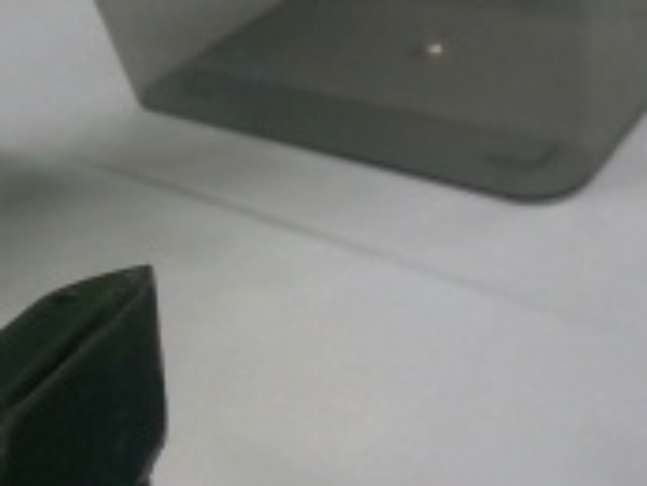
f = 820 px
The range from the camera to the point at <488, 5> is 23 centimetres.
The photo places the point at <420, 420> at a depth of 21 centimetres.
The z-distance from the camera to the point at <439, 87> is 26 centimetres.
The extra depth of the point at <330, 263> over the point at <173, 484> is 6 centimetres.
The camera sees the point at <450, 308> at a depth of 23 centimetres.
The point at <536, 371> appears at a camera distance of 21 centimetres.
